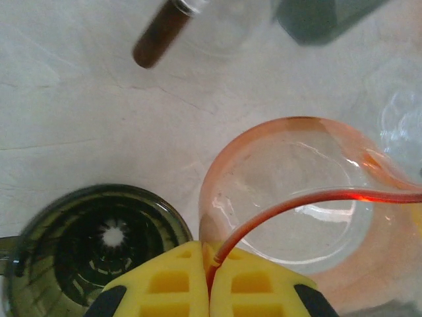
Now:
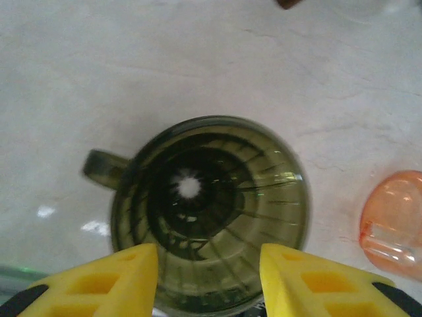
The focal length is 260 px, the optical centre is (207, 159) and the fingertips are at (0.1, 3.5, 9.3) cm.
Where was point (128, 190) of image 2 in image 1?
[21, 269]
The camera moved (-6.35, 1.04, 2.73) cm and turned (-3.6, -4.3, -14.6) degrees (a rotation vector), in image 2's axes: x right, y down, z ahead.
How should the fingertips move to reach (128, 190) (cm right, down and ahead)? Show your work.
Same point in image 1: (21, 269)
Lens distortion: small
Without the rotation = (21, 269) rotated by (3.6, 4.3, 14.6) degrees = (34, 201)
Shift in x = 34 - 128 = -94 px
Pixels from centre = 34 - 207 = -173 px
Depth = (focal length × move right - pixels from centre × move ahead) / shift = (260 × (-6.35) - (-173) × 2.73) / (-94) = (-1651 - (-472.29)) / (-94) = -1178.71 / (-94) = 12.5 cm
Right of the camera = (x - centre x) × depth / focal length = (128 - 207) × 12.5 / 260 = -3.8 cm
Down from the camera = (y - centre y) × depth / focal length = (190 - 159) × 12.5 / 260 = 1.5 cm
From the fingertips = (right, down, depth) - fingertips = (-3.8, 1.5, 12.5) - (0.1, 3.5, 9.3) = (-3.9, -2.0, 3.2) cm
Between the fingers? no
